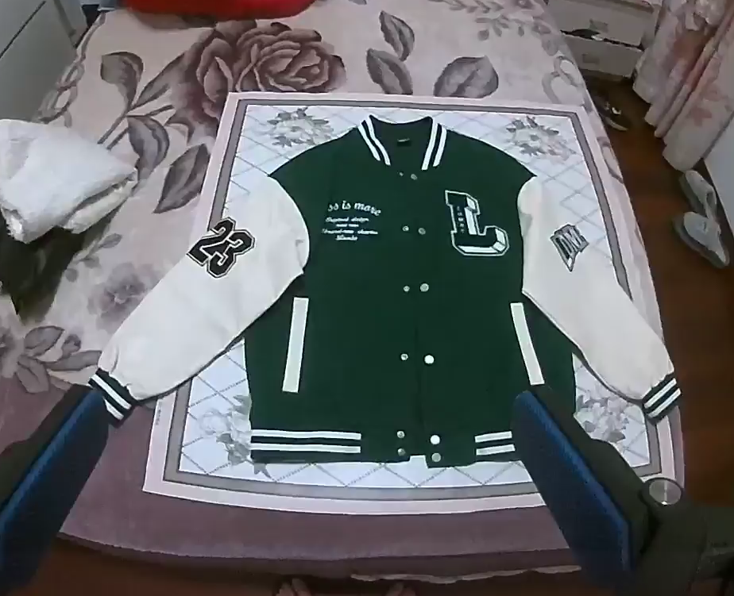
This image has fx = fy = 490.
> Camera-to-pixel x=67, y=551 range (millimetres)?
1016
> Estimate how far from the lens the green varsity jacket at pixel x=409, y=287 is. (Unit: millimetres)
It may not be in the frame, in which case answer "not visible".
913
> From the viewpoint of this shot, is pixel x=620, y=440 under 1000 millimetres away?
yes
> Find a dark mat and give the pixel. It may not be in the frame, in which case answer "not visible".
not visible
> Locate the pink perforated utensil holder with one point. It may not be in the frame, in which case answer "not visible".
not visible
